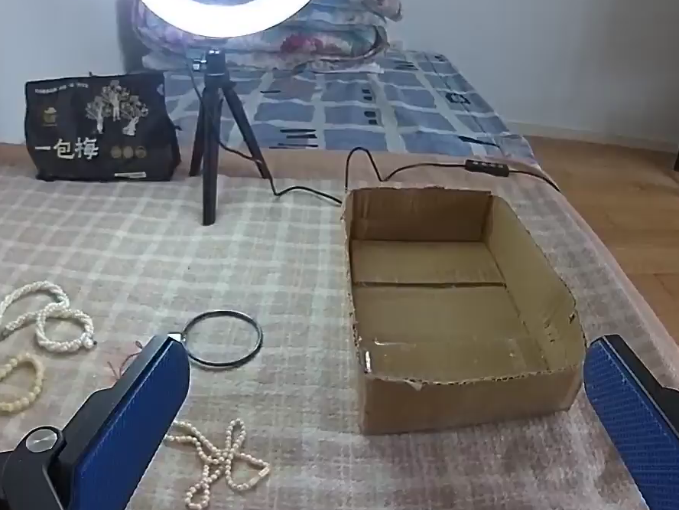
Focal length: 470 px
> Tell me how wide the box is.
19.0cm
